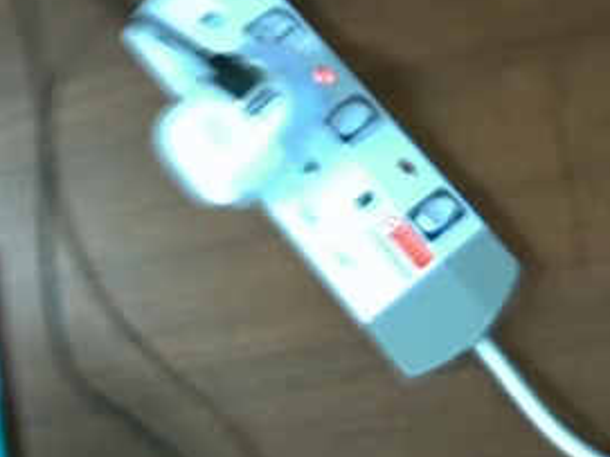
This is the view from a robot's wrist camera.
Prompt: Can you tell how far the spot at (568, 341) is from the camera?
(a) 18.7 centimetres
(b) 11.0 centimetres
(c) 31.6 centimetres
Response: (c)

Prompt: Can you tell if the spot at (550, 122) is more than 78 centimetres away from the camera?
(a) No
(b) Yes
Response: (a)

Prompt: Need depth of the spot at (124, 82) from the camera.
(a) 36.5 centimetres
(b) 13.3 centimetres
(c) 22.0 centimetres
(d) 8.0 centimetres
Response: (a)

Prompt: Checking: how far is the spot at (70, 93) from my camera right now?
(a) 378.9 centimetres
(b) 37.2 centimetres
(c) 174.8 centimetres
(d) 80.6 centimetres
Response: (b)

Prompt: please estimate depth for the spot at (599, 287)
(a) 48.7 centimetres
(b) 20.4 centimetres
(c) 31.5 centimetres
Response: (c)

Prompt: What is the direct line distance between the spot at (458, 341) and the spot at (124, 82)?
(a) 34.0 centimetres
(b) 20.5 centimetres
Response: (b)

